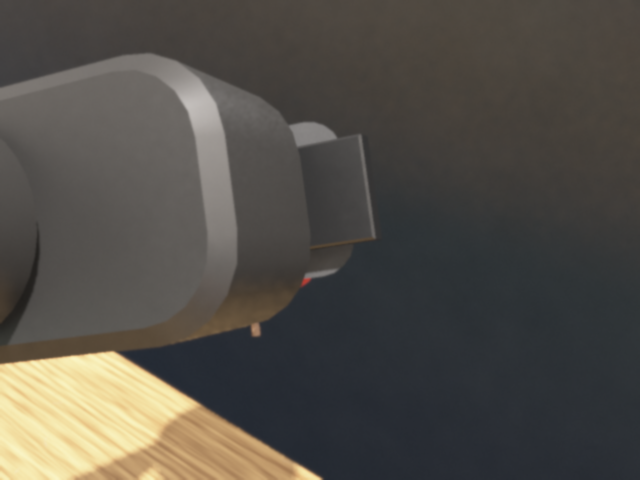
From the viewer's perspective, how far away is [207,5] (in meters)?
0.632

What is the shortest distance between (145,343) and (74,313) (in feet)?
0.045

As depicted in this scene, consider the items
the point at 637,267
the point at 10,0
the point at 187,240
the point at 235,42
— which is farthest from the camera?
the point at 10,0

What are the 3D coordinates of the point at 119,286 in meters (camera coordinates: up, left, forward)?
(-0.008, 0.034, 0.129)

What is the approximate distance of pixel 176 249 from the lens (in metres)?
0.125

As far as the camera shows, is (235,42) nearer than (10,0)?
Yes

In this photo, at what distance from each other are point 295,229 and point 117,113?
0.134ft

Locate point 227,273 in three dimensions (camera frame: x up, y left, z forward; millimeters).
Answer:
(-5, 15, 125)

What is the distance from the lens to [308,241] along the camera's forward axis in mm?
157

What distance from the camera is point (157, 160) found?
127 mm

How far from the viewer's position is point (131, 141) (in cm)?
12.8

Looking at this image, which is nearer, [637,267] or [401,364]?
[637,267]

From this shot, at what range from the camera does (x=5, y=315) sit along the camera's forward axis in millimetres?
133

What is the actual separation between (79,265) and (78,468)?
0.292 metres

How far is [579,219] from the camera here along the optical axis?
49.5 cm

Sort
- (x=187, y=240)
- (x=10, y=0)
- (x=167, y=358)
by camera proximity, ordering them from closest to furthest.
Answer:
(x=187, y=240) → (x=10, y=0) → (x=167, y=358)

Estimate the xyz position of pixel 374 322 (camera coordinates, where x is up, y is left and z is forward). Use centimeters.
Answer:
(-7.0, -4.6, 65.6)

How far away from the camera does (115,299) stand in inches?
5.09

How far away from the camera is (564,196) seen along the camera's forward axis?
0.495 meters

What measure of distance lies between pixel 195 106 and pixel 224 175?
0.012 metres

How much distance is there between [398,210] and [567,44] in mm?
185

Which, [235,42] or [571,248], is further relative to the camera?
[235,42]

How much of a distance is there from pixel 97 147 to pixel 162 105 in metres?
0.014
